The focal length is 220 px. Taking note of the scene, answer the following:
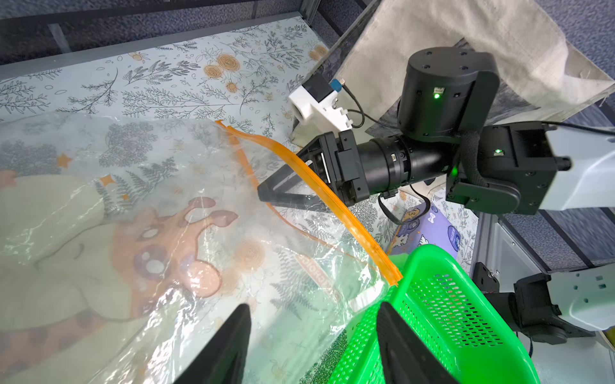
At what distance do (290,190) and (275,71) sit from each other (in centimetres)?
33.5

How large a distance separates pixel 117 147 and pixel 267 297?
0.258m

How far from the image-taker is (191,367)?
0.198 ft

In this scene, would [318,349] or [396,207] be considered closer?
[318,349]

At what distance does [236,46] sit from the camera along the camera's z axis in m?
0.425

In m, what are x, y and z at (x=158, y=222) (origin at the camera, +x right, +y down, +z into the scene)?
(-0.181, 0.036, 0.257)

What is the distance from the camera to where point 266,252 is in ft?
0.985

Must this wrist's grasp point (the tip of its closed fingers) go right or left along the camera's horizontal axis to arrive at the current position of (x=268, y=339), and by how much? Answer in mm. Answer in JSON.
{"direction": "left", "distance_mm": 51}

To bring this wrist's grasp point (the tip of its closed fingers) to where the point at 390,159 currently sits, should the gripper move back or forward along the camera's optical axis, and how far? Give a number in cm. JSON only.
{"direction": "forward", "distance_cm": 11.9}

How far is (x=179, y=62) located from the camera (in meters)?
0.354

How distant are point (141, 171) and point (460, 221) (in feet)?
2.145

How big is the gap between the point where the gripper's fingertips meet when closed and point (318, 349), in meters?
0.238

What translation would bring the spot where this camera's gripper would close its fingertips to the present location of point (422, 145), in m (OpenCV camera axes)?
(0.113, -0.094, 0.123)

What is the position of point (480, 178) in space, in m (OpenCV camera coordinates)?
(0.150, -0.010, 0.191)

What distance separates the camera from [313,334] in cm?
28.8

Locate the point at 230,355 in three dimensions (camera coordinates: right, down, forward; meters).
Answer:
(-0.026, 0.050, 0.070)

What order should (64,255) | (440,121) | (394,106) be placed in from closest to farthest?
(440,121) → (64,255) → (394,106)

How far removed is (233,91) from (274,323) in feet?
1.154

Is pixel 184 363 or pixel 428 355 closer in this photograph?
pixel 428 355

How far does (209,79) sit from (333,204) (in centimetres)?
32.4

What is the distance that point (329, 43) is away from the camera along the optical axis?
2.105 feet

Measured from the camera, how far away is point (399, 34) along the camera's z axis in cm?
25.7

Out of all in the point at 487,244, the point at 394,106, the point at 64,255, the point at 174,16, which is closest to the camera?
the point at 64,255

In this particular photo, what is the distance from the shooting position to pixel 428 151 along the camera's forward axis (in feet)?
0.709

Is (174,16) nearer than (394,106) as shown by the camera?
No

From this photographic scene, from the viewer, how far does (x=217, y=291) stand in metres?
0.257

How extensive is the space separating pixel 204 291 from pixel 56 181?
19.1cm
